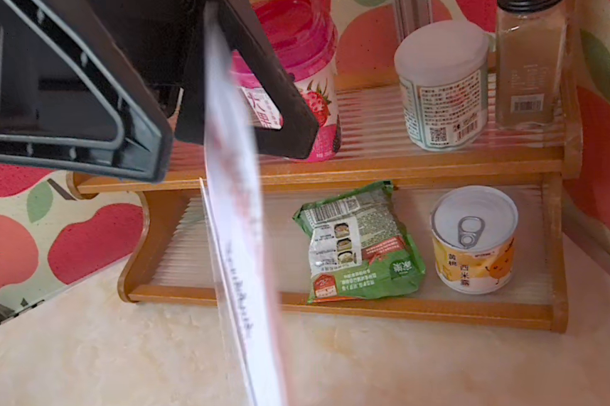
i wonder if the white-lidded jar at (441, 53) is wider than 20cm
no
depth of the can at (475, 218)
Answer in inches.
Somewhere near 17.2in.
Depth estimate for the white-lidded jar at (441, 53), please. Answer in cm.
It's roughly 35.8cm from the lens.
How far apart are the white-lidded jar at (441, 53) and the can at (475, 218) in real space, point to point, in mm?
They're about 148mm apart.
